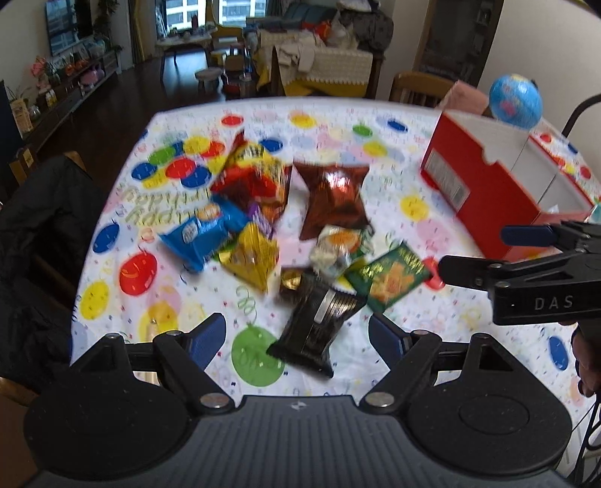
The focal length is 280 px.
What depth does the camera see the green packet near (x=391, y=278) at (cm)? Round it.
26

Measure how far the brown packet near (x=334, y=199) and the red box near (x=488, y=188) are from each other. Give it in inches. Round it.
8

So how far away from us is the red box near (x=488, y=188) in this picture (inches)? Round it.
11

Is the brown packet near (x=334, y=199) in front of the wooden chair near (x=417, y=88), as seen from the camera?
yes

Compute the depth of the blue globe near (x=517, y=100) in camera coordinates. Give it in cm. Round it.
39

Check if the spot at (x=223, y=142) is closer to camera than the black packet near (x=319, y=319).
no

